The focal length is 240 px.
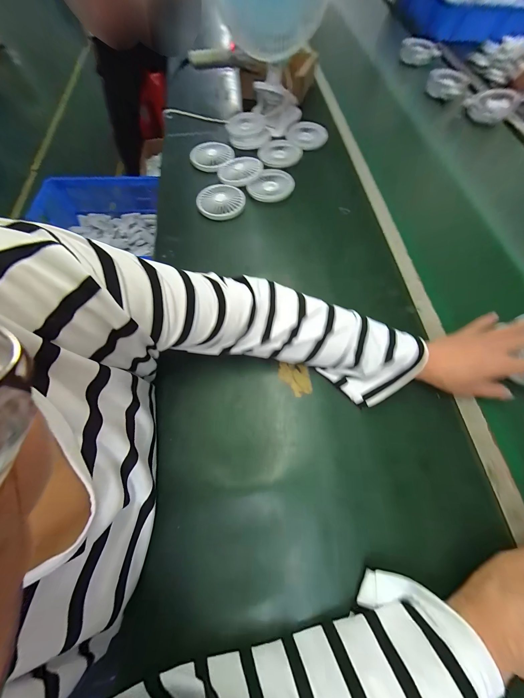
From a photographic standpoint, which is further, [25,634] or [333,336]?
[333,336]

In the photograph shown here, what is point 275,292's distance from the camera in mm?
294

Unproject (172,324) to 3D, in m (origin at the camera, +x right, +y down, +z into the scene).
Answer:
(-0.089, -0.025, 0.241)

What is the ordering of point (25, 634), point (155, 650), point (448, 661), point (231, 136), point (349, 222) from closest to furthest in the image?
1. point (25, 634)
2. point (448, 661)
3. point (155, 650)
4. point (349, 222)
5. point (231, 136)

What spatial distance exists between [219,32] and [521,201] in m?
1.038

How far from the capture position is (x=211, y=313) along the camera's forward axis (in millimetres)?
249

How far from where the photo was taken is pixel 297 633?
0.732 ft

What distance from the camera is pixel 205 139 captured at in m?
0.529

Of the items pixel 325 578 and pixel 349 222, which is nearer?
pixel 325 578

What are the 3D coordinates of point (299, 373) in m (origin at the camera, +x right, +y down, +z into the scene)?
(0.052, 0.034, 0.332)

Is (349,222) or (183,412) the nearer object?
(183,412)

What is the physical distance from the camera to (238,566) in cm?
24.6

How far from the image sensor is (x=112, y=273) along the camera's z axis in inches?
7.75

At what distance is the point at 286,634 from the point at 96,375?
0.964 ft

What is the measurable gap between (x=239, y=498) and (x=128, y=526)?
110 millimetres

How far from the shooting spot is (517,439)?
0.293 metres

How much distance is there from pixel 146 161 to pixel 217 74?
866mm

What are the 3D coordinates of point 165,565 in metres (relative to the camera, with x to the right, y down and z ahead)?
(-0.096, 0.216, 0.240)

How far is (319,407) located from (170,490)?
20.1cm

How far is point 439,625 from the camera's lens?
20.5 centimetres

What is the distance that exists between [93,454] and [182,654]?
198 millimetres

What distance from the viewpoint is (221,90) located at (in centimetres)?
59.2

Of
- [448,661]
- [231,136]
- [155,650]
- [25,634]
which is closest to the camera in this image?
[25,634]
